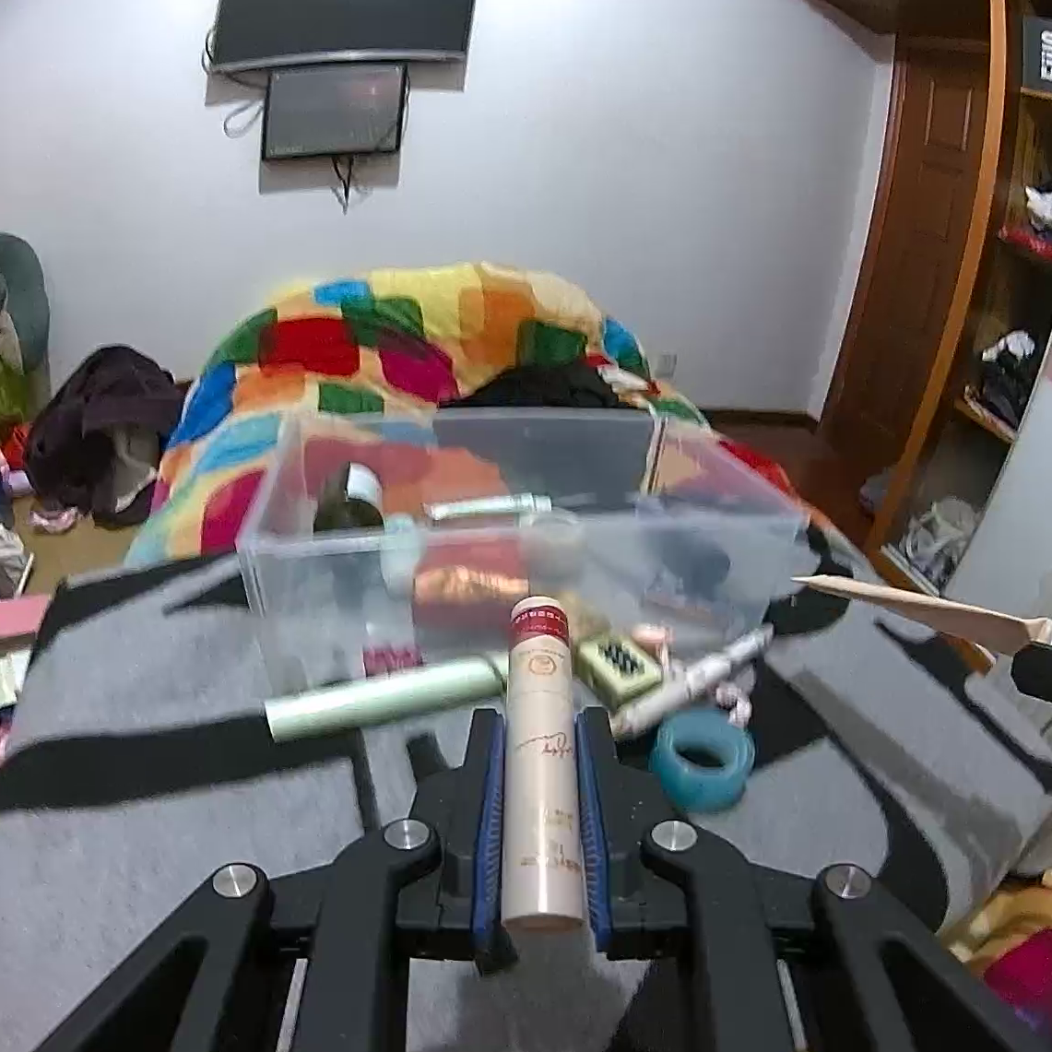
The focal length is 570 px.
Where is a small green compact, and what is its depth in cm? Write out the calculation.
Location: (618, 667)
Edge pixels: (592, 689), (637, 644)
Size in pixels = √((637 - 592)² + (689 - 644)²) = 64 px
Actual size ≈ 2.9 cm
Distance = focal length × actual size / size in pixels = 570 × 2.9 / 64 = 25.8 cm
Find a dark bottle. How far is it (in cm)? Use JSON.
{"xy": [350, 506], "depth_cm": 29.5}
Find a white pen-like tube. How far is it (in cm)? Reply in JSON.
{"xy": [696, 681], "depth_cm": 23.2}
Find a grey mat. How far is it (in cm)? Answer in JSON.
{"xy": [129, 820], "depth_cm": 15.6}
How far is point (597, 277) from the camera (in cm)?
173.9
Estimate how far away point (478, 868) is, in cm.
7.3
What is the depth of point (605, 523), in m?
0.228
